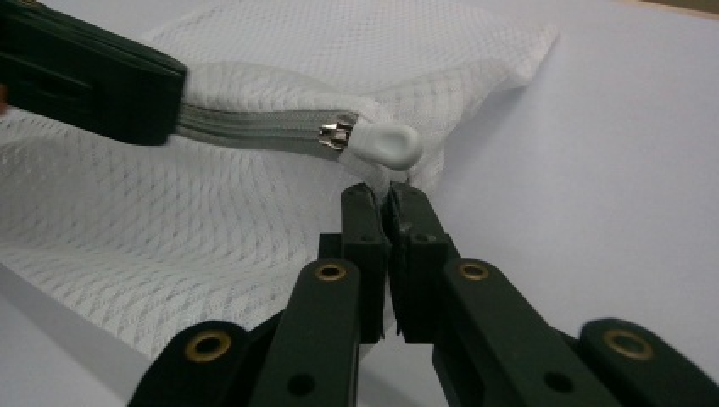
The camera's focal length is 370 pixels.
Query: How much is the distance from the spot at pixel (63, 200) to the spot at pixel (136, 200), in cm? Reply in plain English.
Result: approx 3.5cm
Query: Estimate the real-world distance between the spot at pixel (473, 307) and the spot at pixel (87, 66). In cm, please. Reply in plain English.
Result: Straight line: 9.7cm.
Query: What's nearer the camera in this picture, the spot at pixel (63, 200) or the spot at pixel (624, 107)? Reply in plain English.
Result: The spot at pixel (63, 200), by the look of it.
